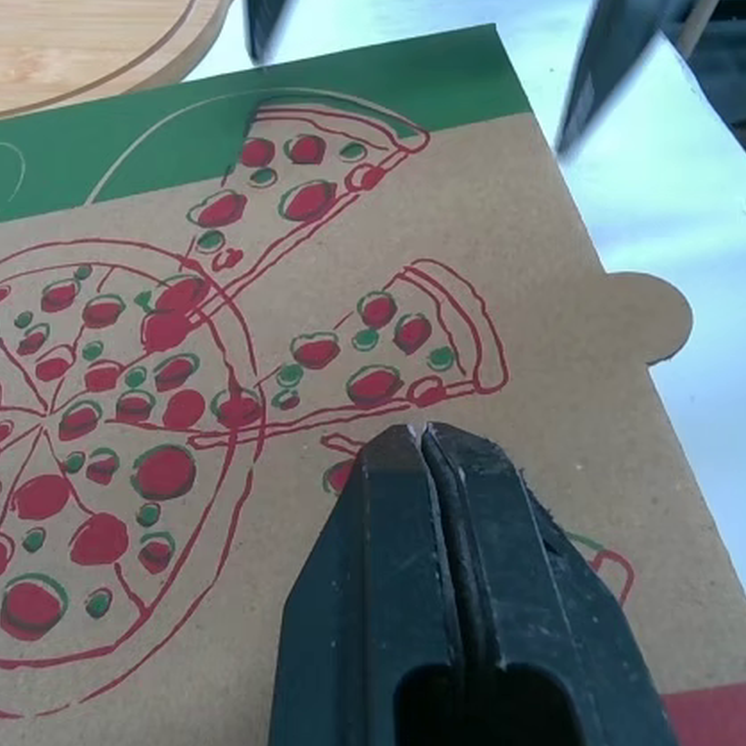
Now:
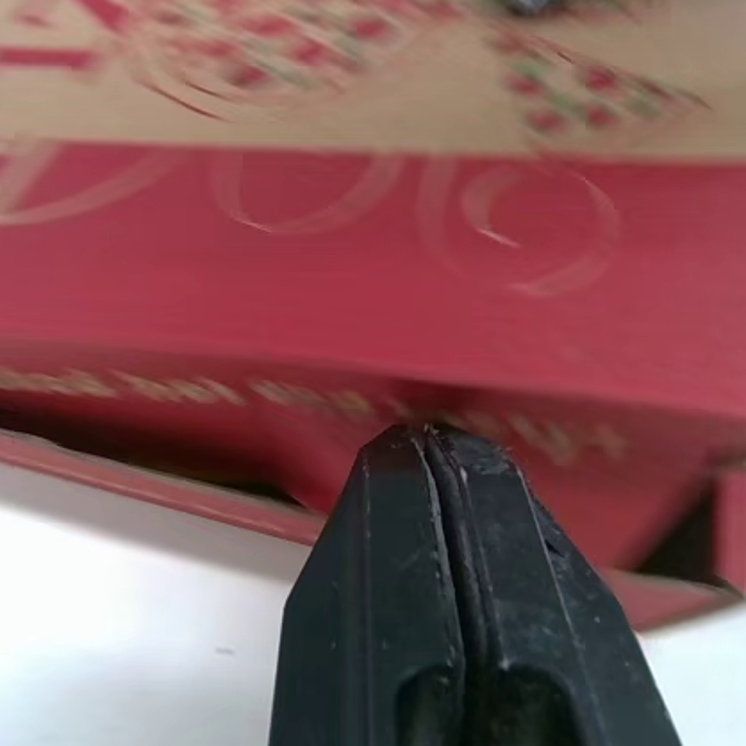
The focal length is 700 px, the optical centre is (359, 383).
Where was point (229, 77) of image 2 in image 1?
[3, 618]
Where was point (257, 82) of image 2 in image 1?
[42, 621]
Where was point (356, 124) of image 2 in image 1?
[189, 683]
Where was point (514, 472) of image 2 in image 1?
on the gripper
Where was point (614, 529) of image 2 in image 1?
out of view
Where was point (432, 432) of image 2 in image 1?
on the gripper
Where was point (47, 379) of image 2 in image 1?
out of view
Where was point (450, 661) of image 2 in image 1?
on the gripper
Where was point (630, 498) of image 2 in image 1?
out of view
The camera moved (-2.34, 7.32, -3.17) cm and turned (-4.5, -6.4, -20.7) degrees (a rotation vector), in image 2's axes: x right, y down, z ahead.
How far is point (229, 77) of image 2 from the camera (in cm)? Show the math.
In image 1: (3, 618)
Lens distortion: small
Without the rotation = (3, 618) rotated by (4.5, 6.4, 20.7) degrees = (54, 432)
Disparity in y = 432 - 77 = 355 px
Pixels from centre = 432 - 383 = 49 px
Depth = (focal length * move down - pixels from centre * move ahead) / disparity = (700 * 7.32 - 49 * (-3.17)) / 355 = (5124 - (-155.33)) / 355 = 5279.33 / 355 = 14.9 cm
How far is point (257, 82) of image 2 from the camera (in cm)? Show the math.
In image 1: (42, 621)
Lens distortion: small
Without the rotation = (42, 621) rotated by (4.5, 6.4, 20.7) degrees = (86, 448)
Disparity in y = 448 - 82 = 366 px
Pixels from centre = 448 - 383 = 65 px
Depth = (focal length * move down - pixels from centre * move ahead) / disparity = (700 * 7.32 - 65 * (-3.17)) / 366 = (5124 - (-206.05)) / 366 = 5330.05 / 366 = 14.6 cm
